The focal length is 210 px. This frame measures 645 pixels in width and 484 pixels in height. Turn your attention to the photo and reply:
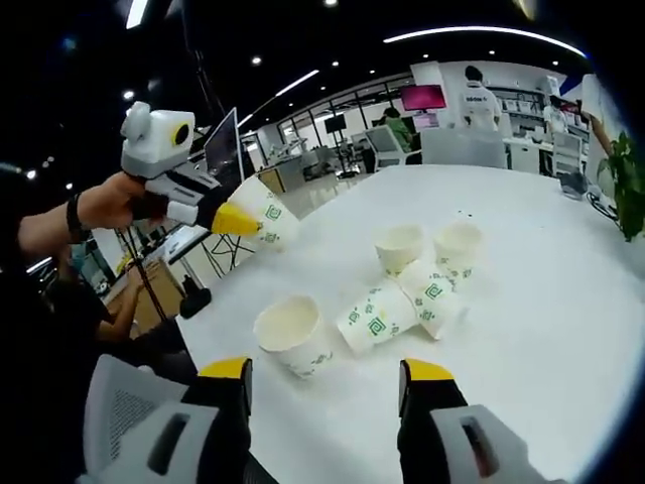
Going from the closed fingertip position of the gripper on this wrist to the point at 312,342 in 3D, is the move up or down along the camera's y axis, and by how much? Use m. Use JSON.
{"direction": "down", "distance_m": 0.021}

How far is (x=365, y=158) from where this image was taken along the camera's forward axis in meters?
3.83

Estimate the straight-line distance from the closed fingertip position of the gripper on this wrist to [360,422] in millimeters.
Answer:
118

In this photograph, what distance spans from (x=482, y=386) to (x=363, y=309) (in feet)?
0.54

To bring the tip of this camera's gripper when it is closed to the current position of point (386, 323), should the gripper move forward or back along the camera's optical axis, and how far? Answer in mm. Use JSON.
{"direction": "forward", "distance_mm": 83}

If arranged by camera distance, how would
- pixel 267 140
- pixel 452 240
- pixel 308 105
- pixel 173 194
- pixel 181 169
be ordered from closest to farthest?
pixel 173 194
pixel 181 169
pixel 452 240
pixel 308 105
pixel 267 140

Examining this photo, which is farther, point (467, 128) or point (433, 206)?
point (467, 128)

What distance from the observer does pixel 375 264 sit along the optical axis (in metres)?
0.38

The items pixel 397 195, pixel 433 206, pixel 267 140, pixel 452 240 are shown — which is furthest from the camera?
pixel 267 140

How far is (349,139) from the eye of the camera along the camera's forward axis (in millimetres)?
4685

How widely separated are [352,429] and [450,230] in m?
0.27

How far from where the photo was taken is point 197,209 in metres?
0.17

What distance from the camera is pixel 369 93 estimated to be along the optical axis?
389.4cm

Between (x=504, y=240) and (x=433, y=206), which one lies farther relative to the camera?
(x=433, y=206)

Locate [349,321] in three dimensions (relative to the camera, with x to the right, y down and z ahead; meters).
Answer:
(0.027, 0.068, 0.222)

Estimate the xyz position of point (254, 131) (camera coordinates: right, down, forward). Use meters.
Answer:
(-1.971, -3.593, 5.001)

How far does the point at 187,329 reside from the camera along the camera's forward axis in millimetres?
376

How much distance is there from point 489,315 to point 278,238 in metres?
0.28

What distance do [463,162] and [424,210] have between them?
0.60 metres

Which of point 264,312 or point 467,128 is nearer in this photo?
point 264,312

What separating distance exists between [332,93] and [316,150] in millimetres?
1617

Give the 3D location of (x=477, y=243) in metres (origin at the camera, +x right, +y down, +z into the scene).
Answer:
(0.191, -0.019, 0.215)

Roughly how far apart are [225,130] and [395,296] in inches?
22.27

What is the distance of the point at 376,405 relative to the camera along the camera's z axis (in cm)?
17.6

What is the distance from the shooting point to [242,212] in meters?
0.20

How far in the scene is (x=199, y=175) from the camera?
20.4 centimetres

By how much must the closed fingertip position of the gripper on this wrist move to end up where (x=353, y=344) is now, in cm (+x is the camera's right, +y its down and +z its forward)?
(2.0, 3.7, 8.7)
